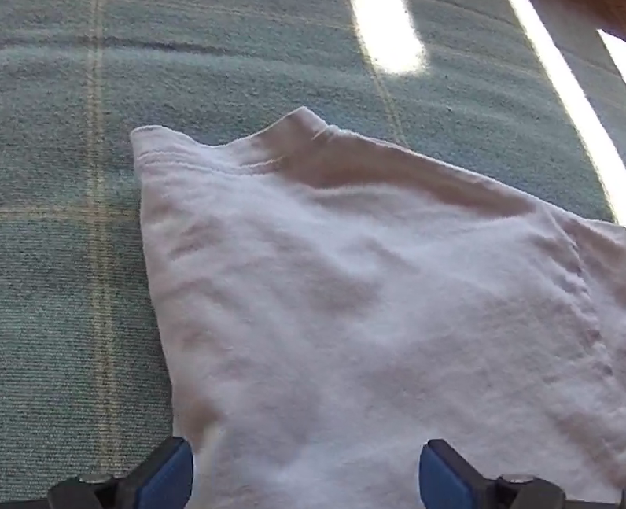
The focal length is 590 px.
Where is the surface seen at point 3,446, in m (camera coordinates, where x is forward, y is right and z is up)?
(0.172, -0.105, -0.063)

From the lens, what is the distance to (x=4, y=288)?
0.199m

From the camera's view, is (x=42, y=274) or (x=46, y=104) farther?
(x=46, y=104)

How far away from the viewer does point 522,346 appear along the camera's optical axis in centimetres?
24.3

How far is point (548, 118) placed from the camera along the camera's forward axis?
379 mm

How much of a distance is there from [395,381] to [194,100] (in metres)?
0.164

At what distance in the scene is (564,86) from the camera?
1.352ft

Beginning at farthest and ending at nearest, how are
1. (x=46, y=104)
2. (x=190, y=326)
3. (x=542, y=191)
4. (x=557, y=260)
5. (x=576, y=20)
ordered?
(x=576, y=20) → (x=542, y=191) → (x=557, y=260) → (x=46, y=104) → (x=190, y=326)

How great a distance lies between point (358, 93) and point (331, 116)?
29 millimetres

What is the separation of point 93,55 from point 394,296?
189 millimetres

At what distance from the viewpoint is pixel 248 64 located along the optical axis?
11.88 inches

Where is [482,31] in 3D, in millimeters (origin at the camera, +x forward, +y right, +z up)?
(405, 125, 168)

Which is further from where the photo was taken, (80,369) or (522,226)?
(522,226)

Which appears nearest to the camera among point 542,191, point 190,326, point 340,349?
point 190,326

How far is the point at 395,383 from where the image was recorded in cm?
21.6

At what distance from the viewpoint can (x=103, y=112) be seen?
0.841ft

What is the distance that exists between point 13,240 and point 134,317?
0.058 metres

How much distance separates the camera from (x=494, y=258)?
0.265 meters

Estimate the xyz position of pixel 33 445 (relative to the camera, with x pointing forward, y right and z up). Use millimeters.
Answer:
(176, -95, -63)

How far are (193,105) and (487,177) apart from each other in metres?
0.152

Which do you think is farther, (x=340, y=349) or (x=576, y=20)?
(x=576, y=20)

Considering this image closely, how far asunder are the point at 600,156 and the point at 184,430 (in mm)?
346

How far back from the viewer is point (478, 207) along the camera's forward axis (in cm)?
28.6
